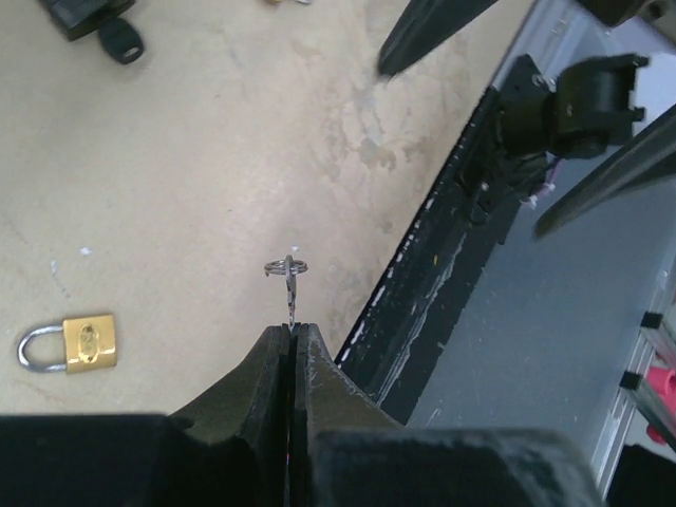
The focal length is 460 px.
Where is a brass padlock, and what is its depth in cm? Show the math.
Location: (89, 332)
Edge pixels: (63, 321), (70, 372)
Span in pixels = sqrt((70 - 63)^2 + (372 - 321)^2) = 51 px
True span: about 3.4 cm
Depth = focal length * true span / span in pixels = 460 * 3.4 / 51 = 30.7 cm
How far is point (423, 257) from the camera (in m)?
0.477
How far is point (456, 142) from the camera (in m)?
0.508
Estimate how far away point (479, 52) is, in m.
0.517
